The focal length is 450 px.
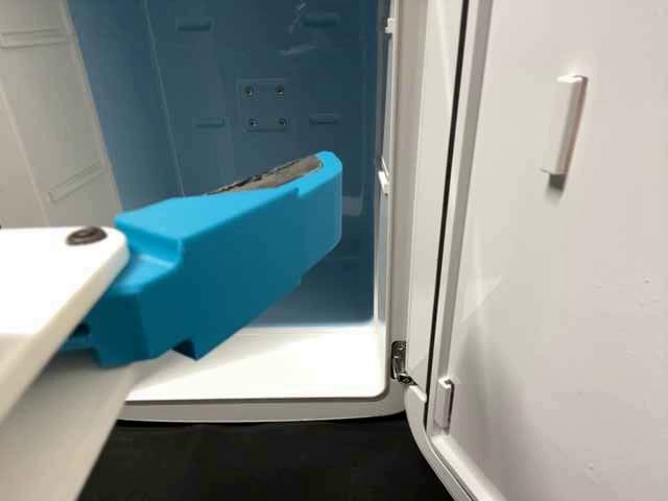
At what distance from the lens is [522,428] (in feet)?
0.740

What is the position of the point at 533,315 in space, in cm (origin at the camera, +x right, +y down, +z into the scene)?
(9.0, 2.8, 20.2)

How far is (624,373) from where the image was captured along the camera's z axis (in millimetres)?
166

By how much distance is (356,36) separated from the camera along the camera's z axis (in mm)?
415

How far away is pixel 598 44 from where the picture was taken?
0.150 m

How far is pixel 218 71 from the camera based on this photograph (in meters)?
0.432

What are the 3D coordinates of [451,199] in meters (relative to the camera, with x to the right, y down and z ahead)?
(0.061, -0.026, 0.228)

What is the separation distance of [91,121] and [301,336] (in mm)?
235

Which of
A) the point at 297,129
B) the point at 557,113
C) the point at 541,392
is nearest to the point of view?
the point at 557,113

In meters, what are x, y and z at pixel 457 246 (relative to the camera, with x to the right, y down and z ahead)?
(0.066, -0.002, 0.237)

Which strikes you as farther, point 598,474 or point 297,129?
point 297,129

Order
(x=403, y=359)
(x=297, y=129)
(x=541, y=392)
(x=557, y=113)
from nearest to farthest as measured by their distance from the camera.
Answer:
1. (x=557, y=113)
2. (x=541, y=392)
3. (x=403, y=359)
4. (x=297, y=129)

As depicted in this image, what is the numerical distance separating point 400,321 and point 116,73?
0.331 m

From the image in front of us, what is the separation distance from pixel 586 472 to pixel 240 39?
16.18 inches

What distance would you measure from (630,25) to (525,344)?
0.435 ft

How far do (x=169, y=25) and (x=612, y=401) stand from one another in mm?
432

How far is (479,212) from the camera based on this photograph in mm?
218

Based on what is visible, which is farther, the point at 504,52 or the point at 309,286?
the point at 309,286

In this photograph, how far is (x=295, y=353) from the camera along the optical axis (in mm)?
388

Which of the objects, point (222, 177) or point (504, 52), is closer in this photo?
point (504, 52)

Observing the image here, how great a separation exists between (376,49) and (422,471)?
1.154 ft

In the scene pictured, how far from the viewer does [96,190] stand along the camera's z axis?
32.8cm

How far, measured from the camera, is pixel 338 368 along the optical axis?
1.213 feet
